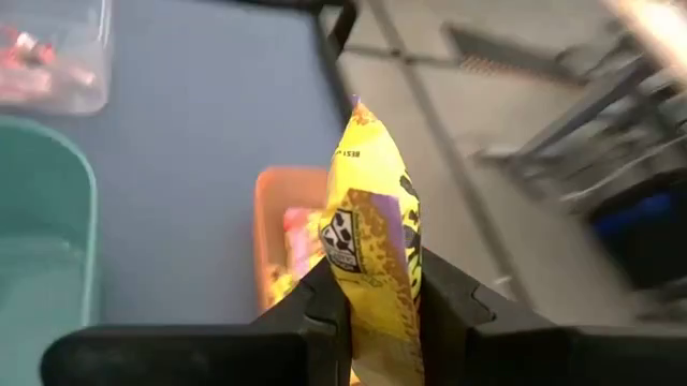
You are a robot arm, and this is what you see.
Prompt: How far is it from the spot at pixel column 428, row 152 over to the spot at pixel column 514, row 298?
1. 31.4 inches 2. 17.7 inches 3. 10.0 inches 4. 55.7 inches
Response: 1

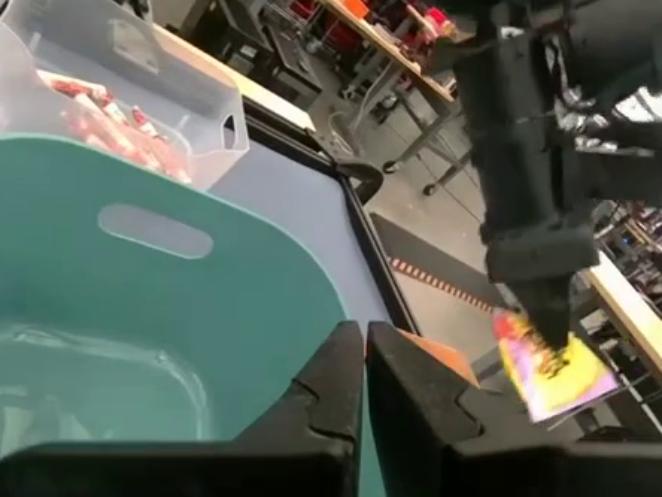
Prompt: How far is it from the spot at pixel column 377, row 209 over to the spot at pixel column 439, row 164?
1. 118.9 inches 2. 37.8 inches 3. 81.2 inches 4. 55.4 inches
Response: 4

